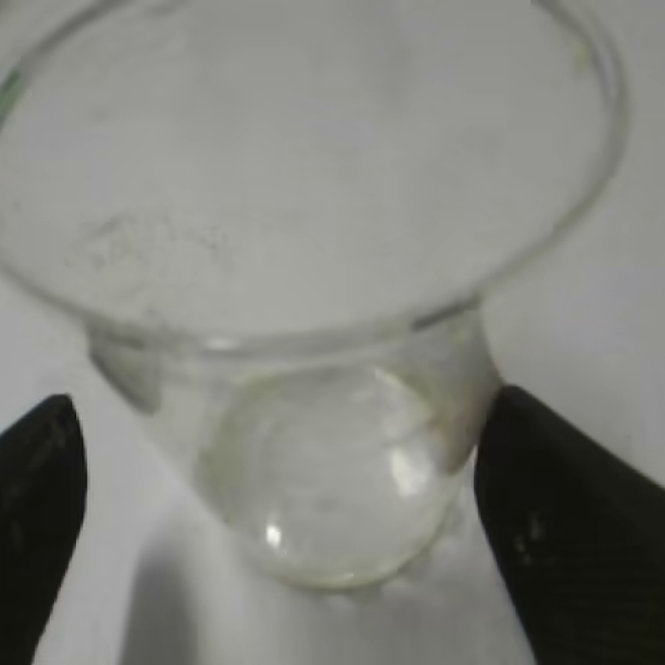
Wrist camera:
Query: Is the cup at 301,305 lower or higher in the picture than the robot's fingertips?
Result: higher
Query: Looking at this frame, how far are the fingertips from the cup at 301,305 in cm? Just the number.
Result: 6.2
